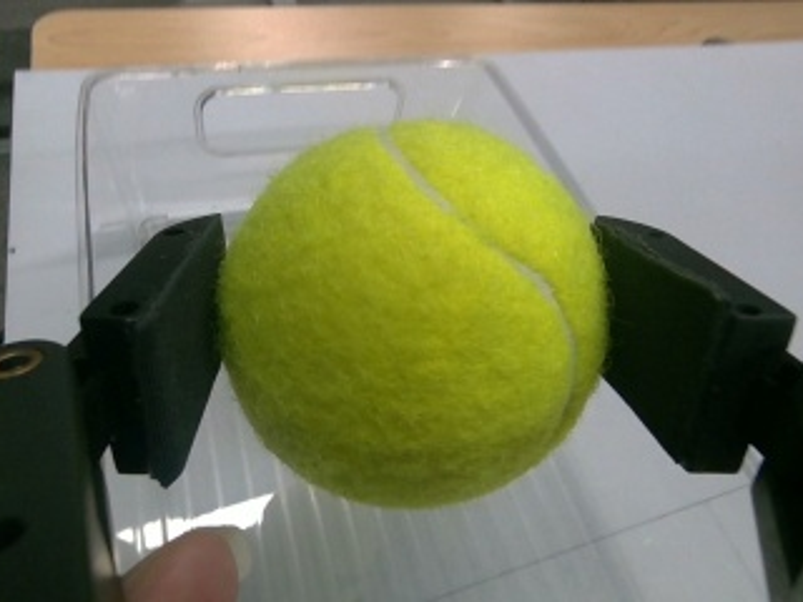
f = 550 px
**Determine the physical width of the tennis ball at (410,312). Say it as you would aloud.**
six centimetres

